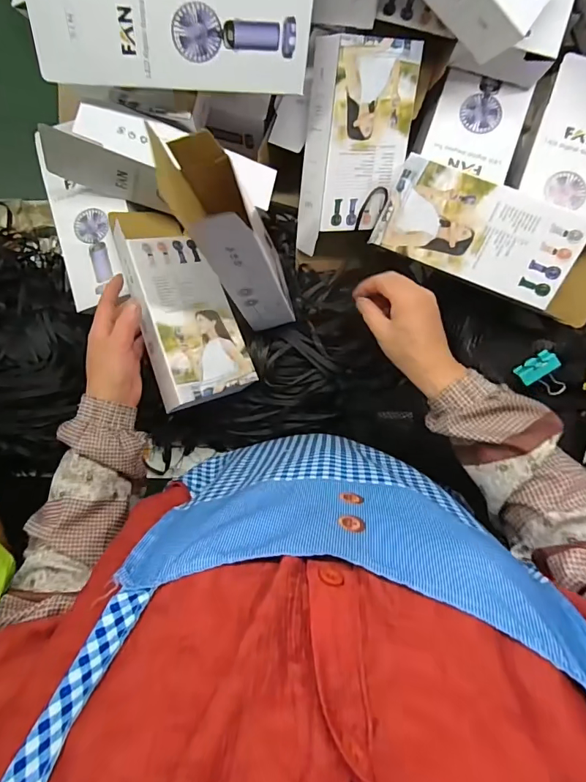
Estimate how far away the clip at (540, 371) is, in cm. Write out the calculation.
Edges: (520, 383), (557, 355)
True span ≈ 5.1 cm
Apparent span = √((557 − 520)² + (383 − 355)²) = 46 px
Focal length ≈ 440 px
Depth = focal length × true span / apparent span = 440 × 5.1 / 46 = 48.8 cm
